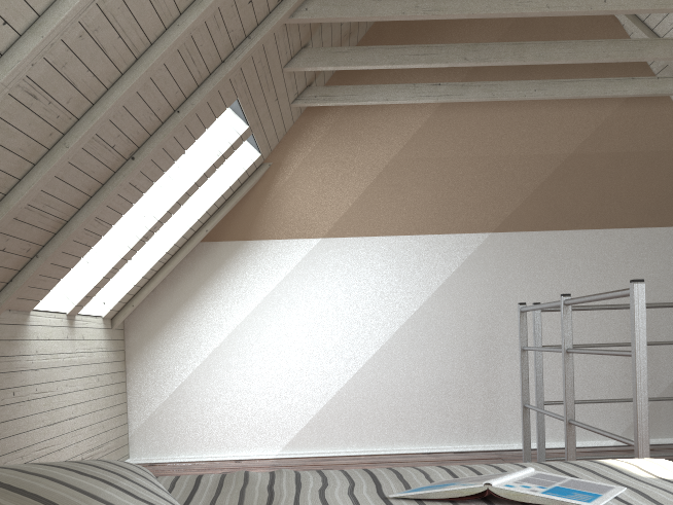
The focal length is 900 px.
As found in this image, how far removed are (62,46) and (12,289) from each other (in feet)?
4.09

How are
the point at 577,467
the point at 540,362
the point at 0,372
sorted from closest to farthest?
the point at 577,467, the point at 0,372, the point at 540,362

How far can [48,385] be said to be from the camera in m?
3.93

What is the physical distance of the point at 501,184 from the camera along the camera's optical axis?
5241 mm

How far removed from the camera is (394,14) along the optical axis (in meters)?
3.44

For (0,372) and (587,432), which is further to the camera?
(587,432)

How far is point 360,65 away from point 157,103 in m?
1.18

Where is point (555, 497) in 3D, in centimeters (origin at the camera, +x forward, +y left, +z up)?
(112, -28, -31)

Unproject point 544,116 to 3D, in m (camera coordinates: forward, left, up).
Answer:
(5.03, -1.14, 0.74)

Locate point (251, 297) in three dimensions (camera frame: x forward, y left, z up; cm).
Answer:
(537, 50, -27)

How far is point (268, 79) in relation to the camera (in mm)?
3993

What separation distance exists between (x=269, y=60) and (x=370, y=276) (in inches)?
74.6

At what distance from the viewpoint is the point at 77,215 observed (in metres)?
3.31

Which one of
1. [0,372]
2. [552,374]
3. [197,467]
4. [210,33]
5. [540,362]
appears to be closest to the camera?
[210,33]

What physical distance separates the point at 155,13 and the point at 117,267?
195 centimetres

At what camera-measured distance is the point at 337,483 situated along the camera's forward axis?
54.5 inches

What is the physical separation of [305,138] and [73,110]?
8.21 feet

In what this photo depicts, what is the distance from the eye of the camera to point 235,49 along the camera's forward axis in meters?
3.36

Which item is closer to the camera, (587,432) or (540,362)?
(540,362)

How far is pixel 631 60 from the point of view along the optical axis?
406 centimetres

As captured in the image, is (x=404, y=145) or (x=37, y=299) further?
(x=404, y=145)

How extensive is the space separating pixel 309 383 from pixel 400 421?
590mm

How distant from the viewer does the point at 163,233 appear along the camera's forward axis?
4.92 meters
